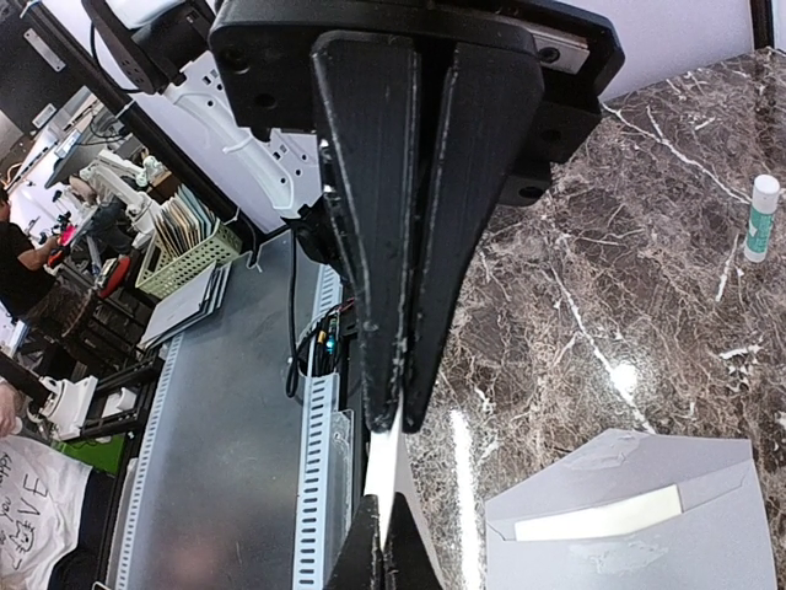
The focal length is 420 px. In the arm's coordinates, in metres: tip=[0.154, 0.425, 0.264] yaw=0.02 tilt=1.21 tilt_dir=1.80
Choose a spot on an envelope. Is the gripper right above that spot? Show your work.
Envelope: pixel (640, 510)
Spot straight below the gripper: (542, 557)
Offset right in the picture ≈ 0.079 m
Offset up in the picture ≈ 0.017 m
Picture right, in the arm's axes = (cos(yaw), sin(yaw)) = (cos(0.02), sin(0.02)) = (1.000, 0.020)
Picture up, in the arm's axes = (-sin(yaw), cos(yaw)) = (-0.020, 1.000)
Move = offset right × picture right + offset up × picture up = 0.079 × (1.000, 0.020) + 0.017 × (-0.020, 1.000) = (0.079, 0.019) m
Target = tip + move = (0.154, 0.425) + (0.079, 0.019) = (0.233, 0.444) m
Distance to move = √(0.079² + 0.019²) = 0.081 m
Lined up (within 0.02 m)? 0.081 ≥ 0.02, so no
